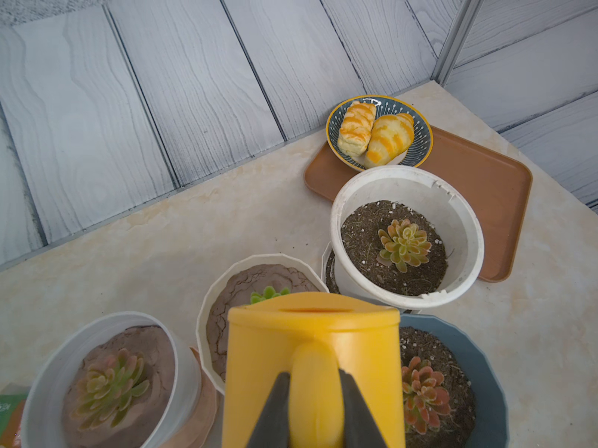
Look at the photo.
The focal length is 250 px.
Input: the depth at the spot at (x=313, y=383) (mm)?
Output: 62
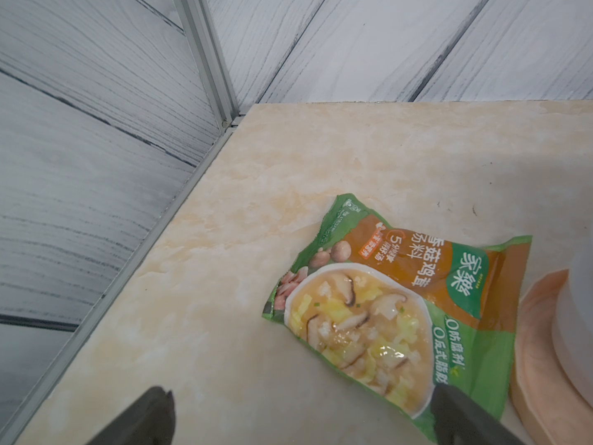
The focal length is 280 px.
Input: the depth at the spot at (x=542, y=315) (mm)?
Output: 172
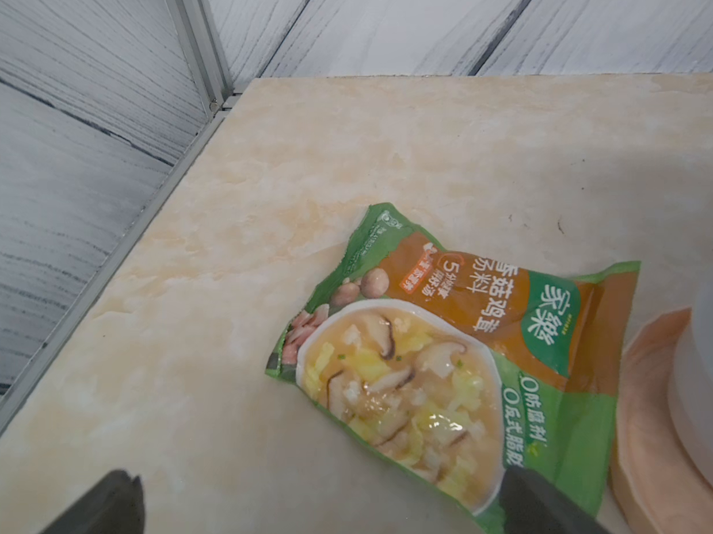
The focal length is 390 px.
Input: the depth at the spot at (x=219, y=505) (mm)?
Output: 164
